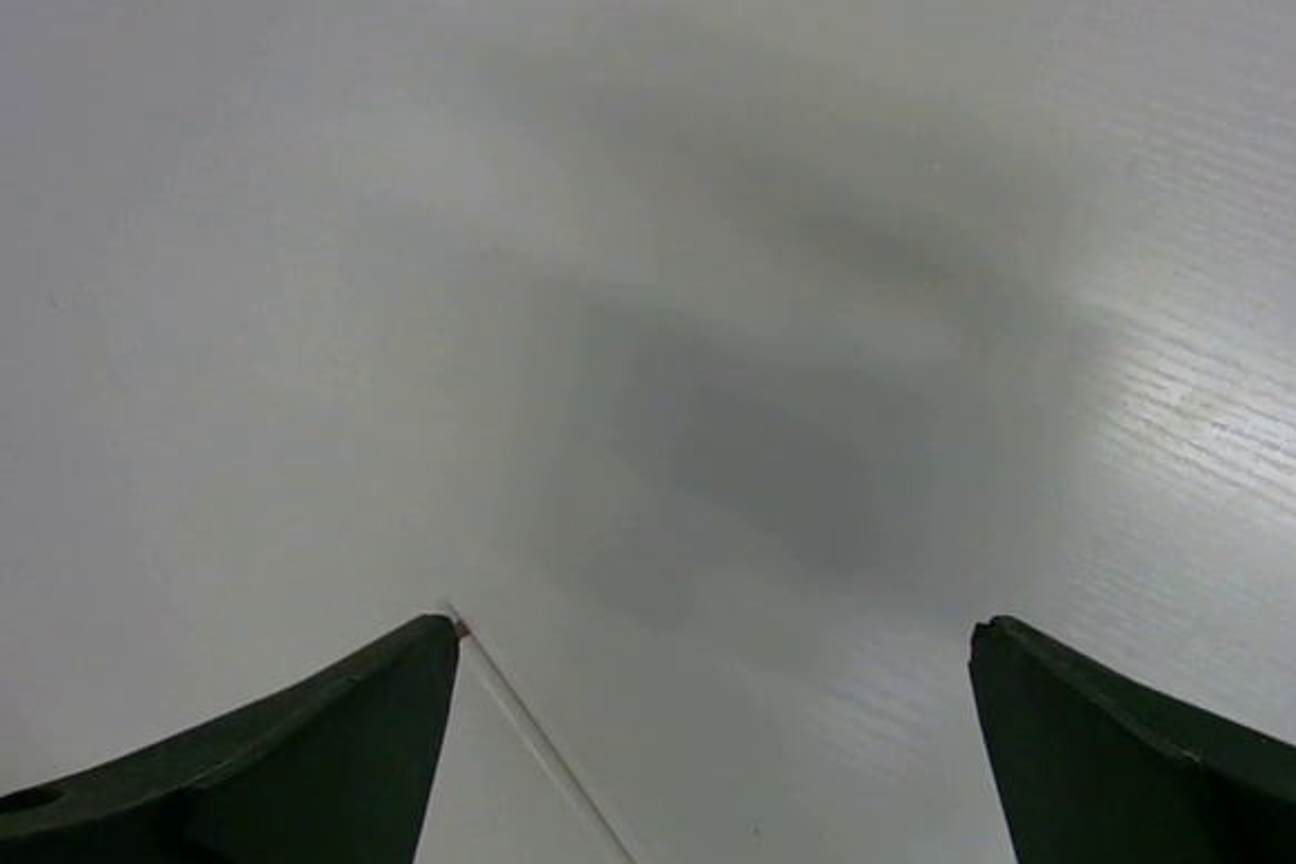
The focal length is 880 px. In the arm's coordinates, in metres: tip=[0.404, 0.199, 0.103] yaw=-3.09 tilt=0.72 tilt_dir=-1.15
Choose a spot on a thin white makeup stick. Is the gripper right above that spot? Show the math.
Thin white makeup stick: pixel (492, 674)
Spot straight below the gripper: (835, 504)
Error right in the picture ≈ -0.121 m
Error up in the picture ≈ -0.067 m
Picture right, in the arm's axes = (cos(yaw), sin(yaw)) = (cos(-3.09), sin(-3.09)) = (-0.999, -0.052)
Picture up, in the arm's axes = (-sin(yaw), cos(yaw)) = (0.052, -0.999)
Move = error right × picture right + error up × picture up = -0.121 × (-0.999, -0.052) + (-0.067) × (0.052, -0.999) = (0.117, 0.073) m
Goal = tip + move = (0.404, 0.199) + (0.117, 0.073) = (0.521, 0.272) m
Length of the move = √(0.117² + 0.073²) = 0.138 m
Lined up (within 0.02 m)? 0.138 ≥ 0.02, so no
